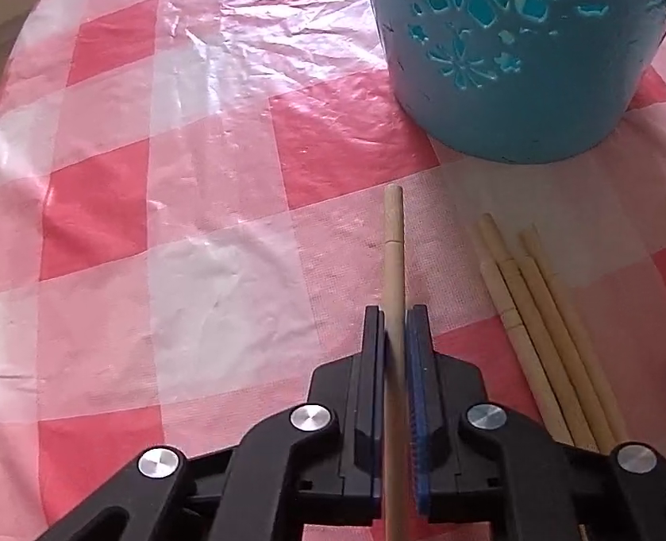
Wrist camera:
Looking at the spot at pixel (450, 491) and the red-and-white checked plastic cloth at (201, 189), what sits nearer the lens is the spot at pixel (450, 491).
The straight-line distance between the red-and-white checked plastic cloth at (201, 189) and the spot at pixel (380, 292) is 8.0 centimetres.
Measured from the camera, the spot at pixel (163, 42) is 22.2 centimetres away.
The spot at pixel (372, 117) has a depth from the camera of 18.0 centimetres.
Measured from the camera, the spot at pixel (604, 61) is 10.9 centimetres away.
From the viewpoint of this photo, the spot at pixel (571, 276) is 14.1 centimetres away.
